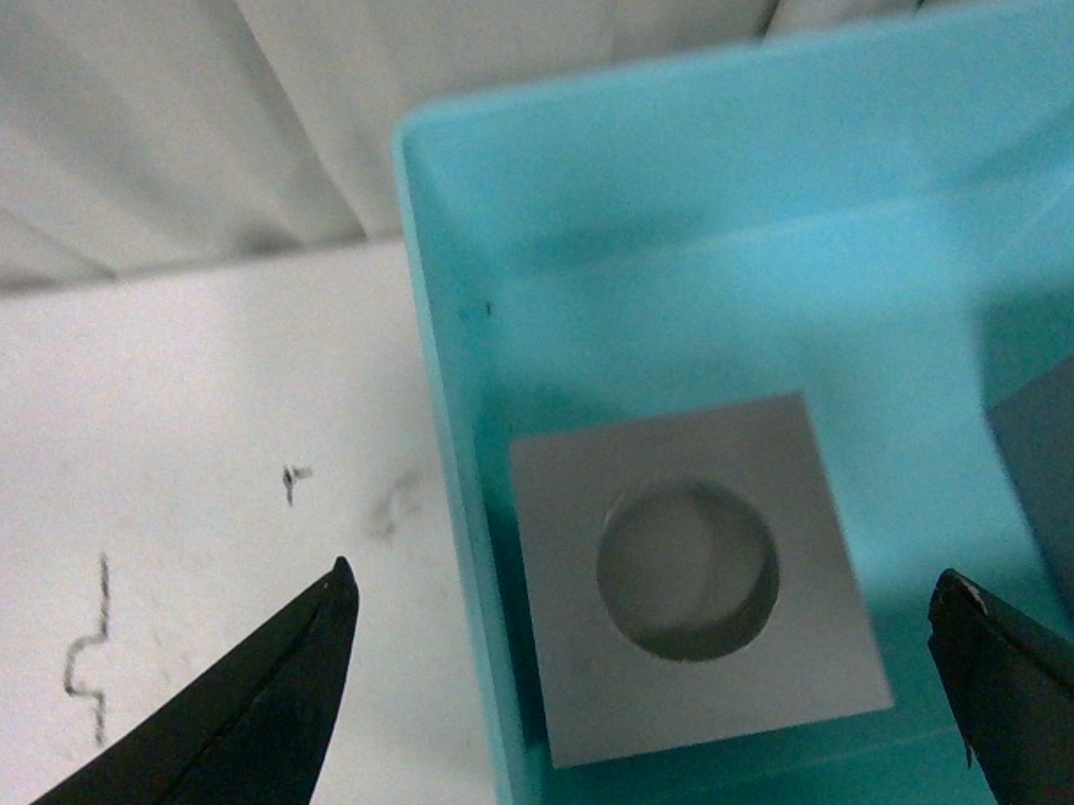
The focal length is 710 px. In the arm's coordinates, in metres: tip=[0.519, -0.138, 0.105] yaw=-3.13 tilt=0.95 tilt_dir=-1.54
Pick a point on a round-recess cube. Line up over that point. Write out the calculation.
Round-recess cube: pixel (698, 579)
Where the gripper would land: (601, 655)
Offset right in the image ≈ 0.028 m
Offset up in the image ≈ 0.023 m
Image right, in the arm's axes = (cos(yaw), sin(yaw)) = (cos(-3.13), sin(-3.13)) = (-1.000, -0.012)
Image up, in the arm's axes = (-sin(yaw), cos(yaw)) = (0.012, -1.000)
Move = offset right × image right + offset up × image up = 0.028 × (-1.000, -0.012) + 0.023 × (0.012, -1.000) = (-0.028, -0.023) m
Target = tip + move = (0.519, -0.138) + (-0.028, -0.023) = (0.491, -0.161) m
Length of the move = √((-0.028)² + (-0.023)²) = 0.036 m
Already lined up (within 0.02 m)? 0.036 ≥ 0.02, so no
